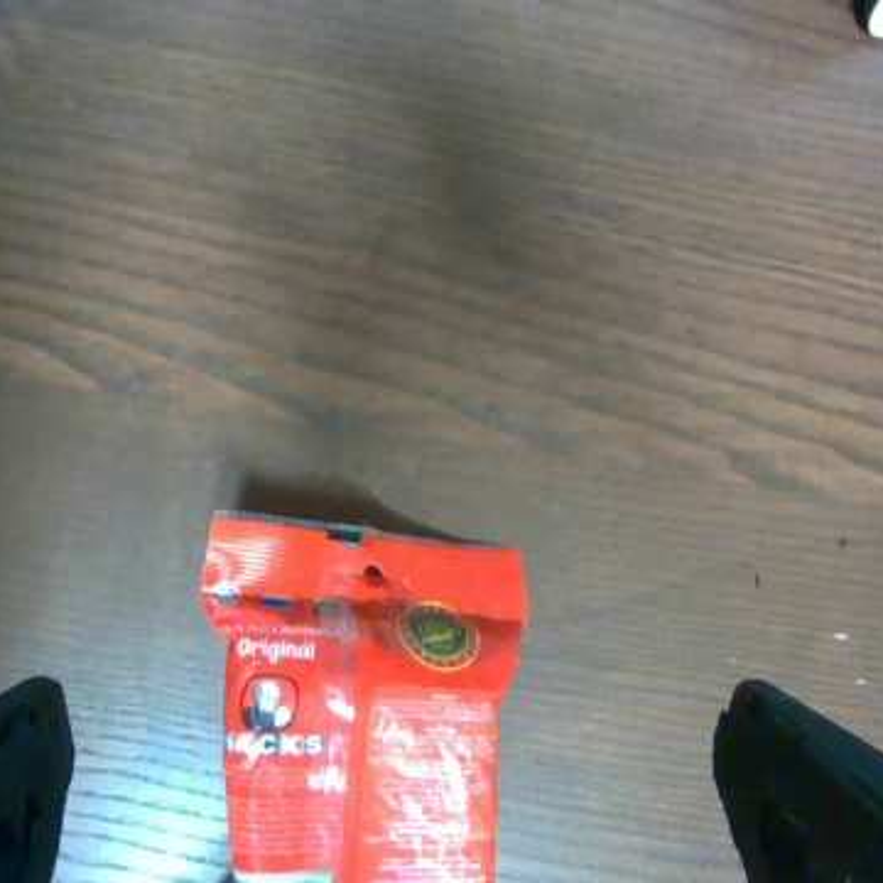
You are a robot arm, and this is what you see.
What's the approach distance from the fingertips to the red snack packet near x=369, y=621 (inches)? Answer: 5.3 inches
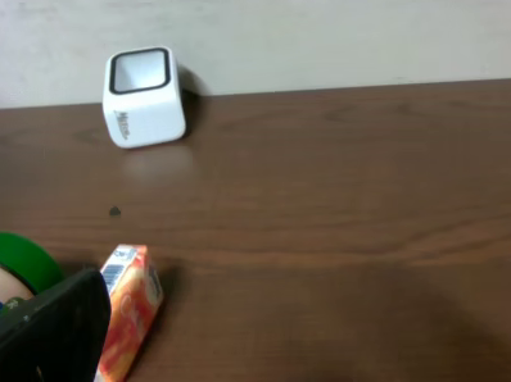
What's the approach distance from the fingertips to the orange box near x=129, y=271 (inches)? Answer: 5.1 inches
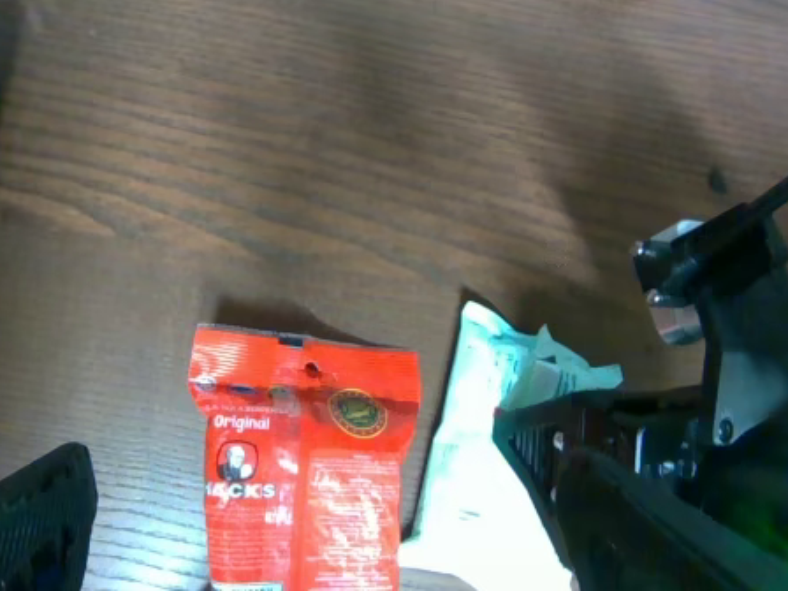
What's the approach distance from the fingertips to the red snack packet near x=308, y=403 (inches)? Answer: 5.4 inches
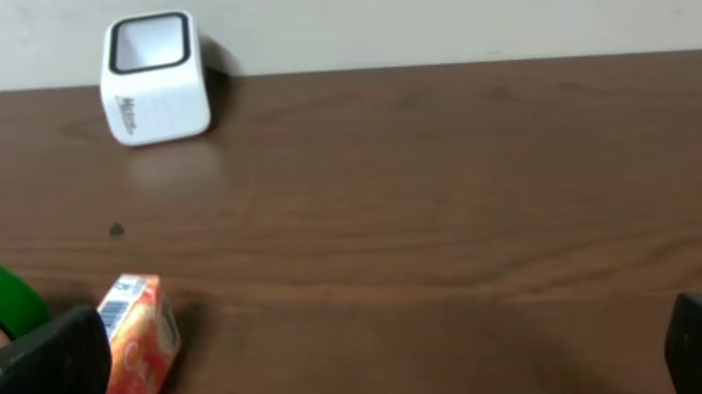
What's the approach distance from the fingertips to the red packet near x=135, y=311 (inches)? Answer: 5.1 inches
